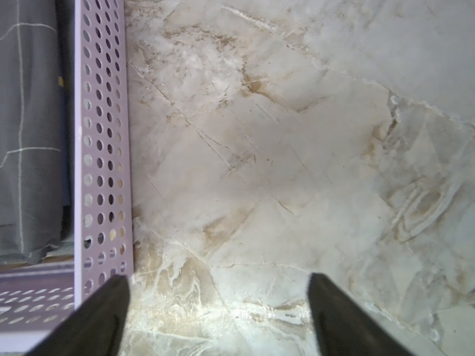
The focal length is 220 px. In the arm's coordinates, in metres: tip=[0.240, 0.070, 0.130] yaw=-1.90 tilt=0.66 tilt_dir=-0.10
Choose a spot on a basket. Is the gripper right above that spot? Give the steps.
Basket: pixel (102, 120)
Going straight down, the gripper lands at: (243, 241)
Error right in the image ≈ -0.116 m
Error up in the image ≈ 0.100 m
Image right, in the arm's axes = (cos(yaw), sin(yaw)) = (cos(-1.90), sin(-1.90)) = (-0.323, -0.946)
Image up, in the arm's axes = (-sin(yaw), cos(yaw)) = (0.946, -0.323)
Move = error right · image right + error up · image up = -0.116 · (-0.323, -0.946) + 0.100 · (0.946, -0.323) = (0.132, 0.077) m
Goal = tip + move = (0.240, 0.070) + (0.132, 0.077) = (0.372, 0.147) m
Length of the move = √(0.132² + 0.077²) = 0.153 m
Lined up (within 0.02 m)? 0.153 ≥ 0.02, so no
